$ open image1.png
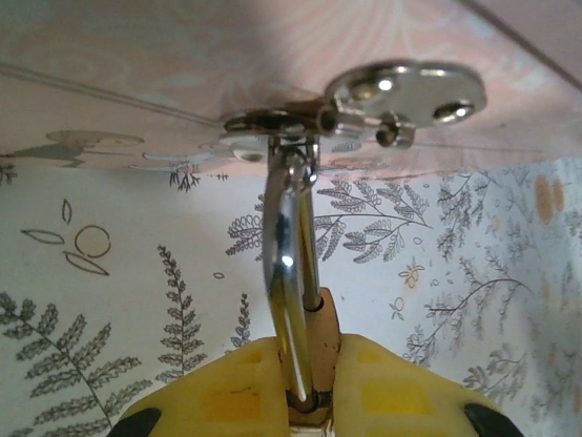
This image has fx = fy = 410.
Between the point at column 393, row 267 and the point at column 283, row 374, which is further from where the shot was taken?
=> the point at column 393, row 267
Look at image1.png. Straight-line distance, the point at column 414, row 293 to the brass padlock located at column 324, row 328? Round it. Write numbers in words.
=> ten centimetres
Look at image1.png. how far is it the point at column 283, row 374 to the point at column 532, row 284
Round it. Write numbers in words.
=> twenty-six centimetres
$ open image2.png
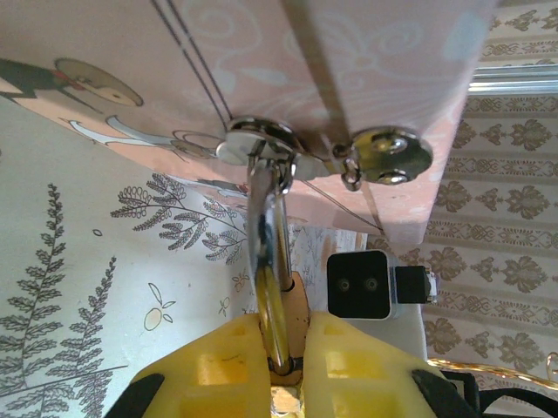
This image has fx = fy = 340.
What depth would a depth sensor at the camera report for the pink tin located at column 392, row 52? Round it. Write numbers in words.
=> four centimetres
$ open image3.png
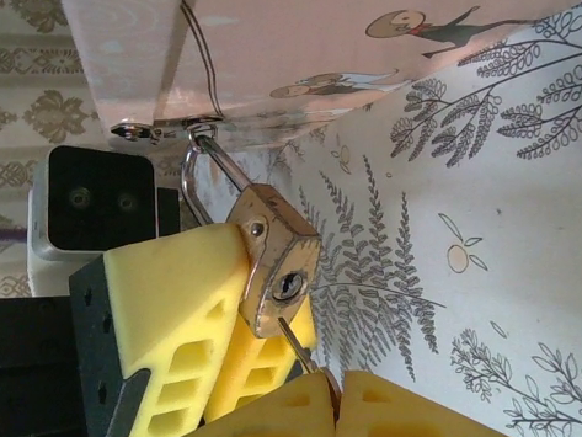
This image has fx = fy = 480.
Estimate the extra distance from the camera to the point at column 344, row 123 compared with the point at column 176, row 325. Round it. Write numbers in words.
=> seven centimetres
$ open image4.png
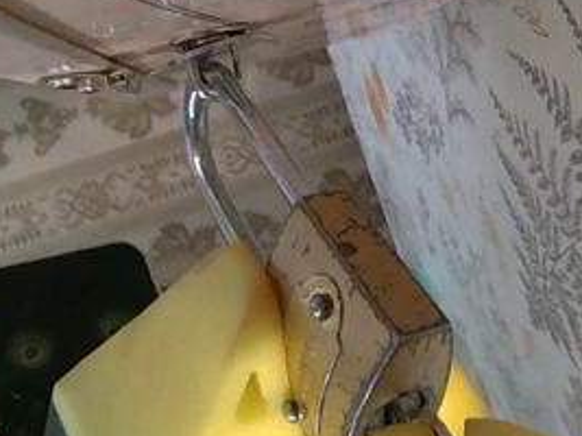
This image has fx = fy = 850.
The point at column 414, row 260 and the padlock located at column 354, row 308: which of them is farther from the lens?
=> the point at column 414, row 260
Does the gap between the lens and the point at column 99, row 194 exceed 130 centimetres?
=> no
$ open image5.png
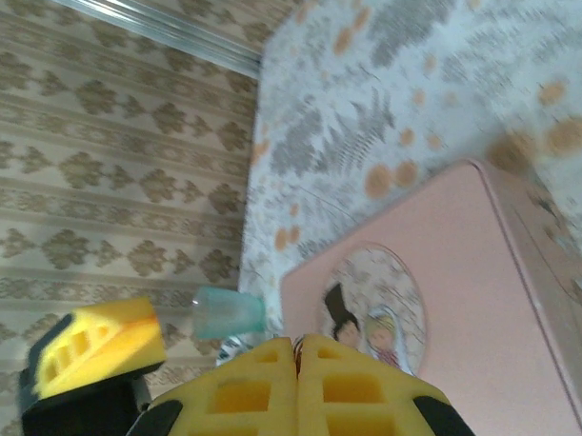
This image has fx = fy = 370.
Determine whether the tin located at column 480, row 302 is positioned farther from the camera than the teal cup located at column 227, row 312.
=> no
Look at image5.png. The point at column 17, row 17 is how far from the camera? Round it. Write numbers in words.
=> sixty-four centimetres
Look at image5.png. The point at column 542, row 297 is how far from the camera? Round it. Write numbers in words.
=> eighteen centimetres
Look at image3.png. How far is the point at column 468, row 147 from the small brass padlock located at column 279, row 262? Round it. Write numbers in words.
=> six centimetres
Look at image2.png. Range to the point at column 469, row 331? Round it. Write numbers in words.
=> sixty-four centimetres
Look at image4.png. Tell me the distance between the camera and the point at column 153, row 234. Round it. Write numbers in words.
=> seventy-one centimetres
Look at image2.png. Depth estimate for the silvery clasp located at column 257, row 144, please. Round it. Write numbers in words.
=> seven centimetres
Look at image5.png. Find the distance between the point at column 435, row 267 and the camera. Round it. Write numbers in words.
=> twenty-three centimetres
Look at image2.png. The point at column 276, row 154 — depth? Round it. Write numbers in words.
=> seven centimetres
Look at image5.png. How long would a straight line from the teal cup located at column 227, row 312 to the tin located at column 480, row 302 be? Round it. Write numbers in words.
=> forty-one centimetres
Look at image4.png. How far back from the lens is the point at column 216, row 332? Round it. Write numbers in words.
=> eleven centimetres
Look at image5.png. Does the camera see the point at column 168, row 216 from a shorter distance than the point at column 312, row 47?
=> no
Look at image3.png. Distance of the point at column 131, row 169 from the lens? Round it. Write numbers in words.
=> twenty centimetres
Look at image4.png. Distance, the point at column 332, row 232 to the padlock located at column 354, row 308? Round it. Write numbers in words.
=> one centimetre
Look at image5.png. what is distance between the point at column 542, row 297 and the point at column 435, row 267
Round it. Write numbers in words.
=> six centimetres
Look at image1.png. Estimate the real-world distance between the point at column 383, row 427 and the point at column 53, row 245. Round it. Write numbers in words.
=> seven centimetres
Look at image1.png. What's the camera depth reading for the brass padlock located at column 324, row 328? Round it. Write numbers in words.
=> nine centimetres
